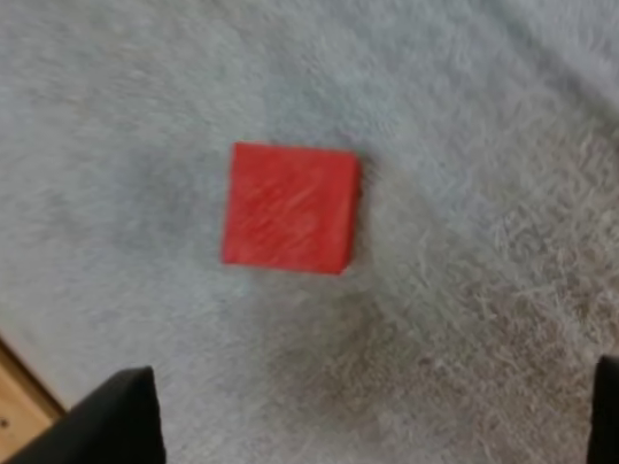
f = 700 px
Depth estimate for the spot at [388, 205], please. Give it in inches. roughly 10.4 inches
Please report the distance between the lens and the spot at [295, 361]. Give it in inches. roughly 10.7 inches
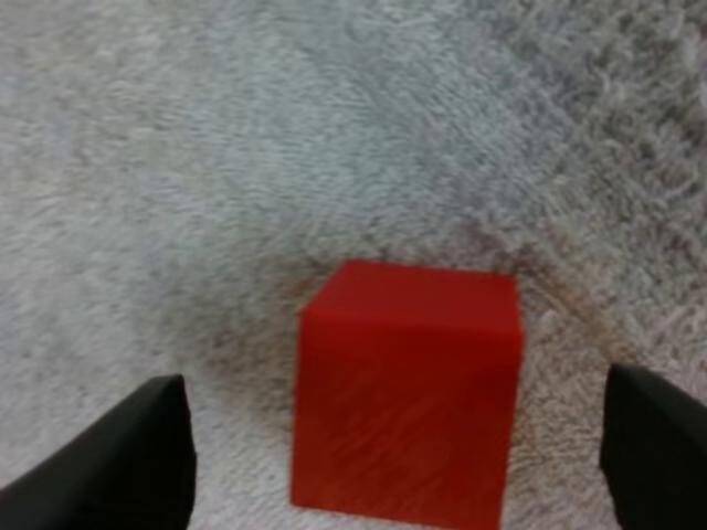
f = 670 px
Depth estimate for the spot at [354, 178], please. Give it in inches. roughly 6.0 inches
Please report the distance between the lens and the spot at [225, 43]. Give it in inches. roughly 5.9 inches
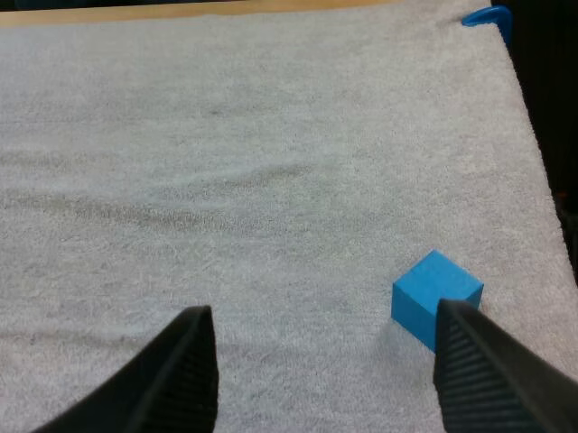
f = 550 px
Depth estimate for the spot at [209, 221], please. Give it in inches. roughly 17.8 inches
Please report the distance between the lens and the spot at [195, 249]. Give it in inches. roughly 17.1 inches
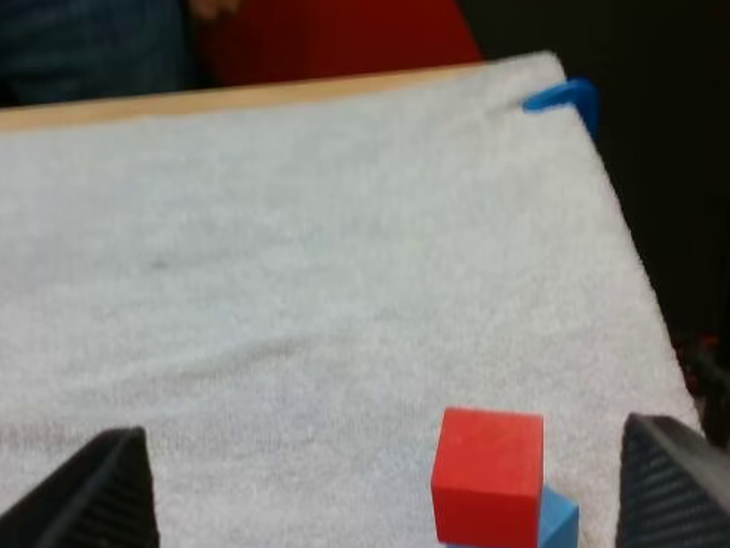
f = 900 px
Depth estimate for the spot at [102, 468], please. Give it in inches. roughly 3.8 inches
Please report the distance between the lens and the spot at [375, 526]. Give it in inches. roughly 16.5 inches
